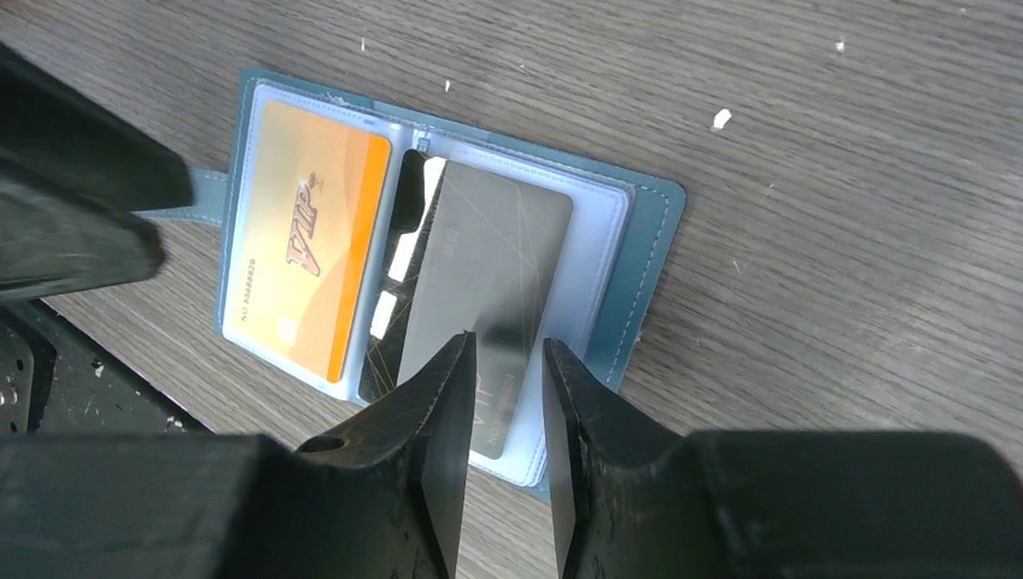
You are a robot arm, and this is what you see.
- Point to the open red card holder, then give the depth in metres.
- No open red card holder visible
- Depth to the dark grey card, please. I need it in metres.
- Roughly 0.151 m
- At which pixel can you see the orange-gold card, and how far away, in metres?
- 308,253, 0.178 m
